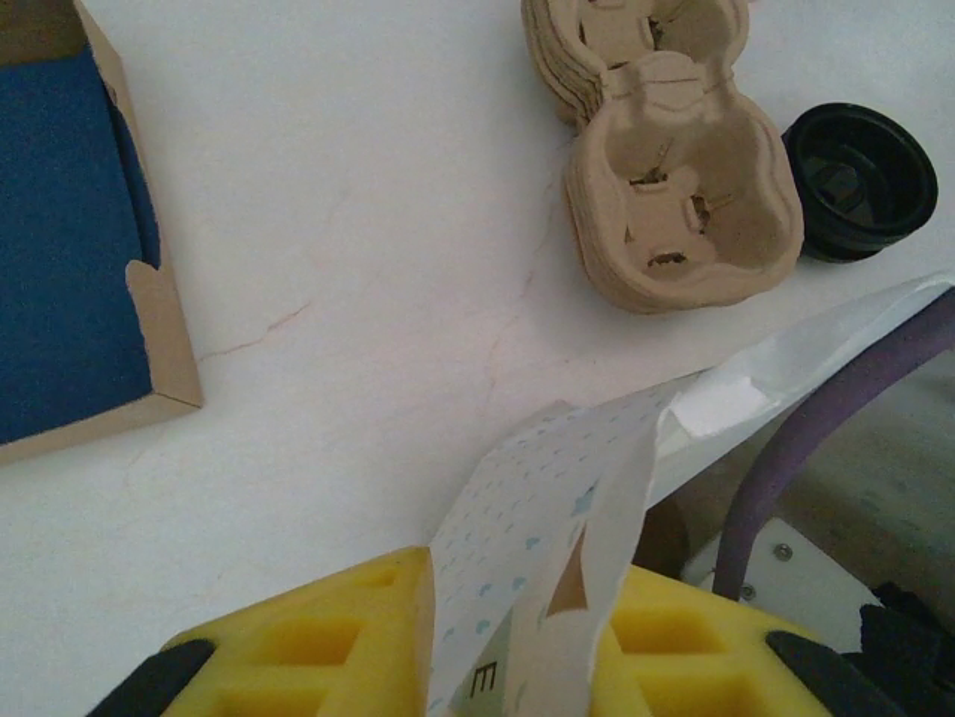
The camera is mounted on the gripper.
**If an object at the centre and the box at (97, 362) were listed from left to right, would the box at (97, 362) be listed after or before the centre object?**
Before.

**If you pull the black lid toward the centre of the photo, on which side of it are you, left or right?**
Left.

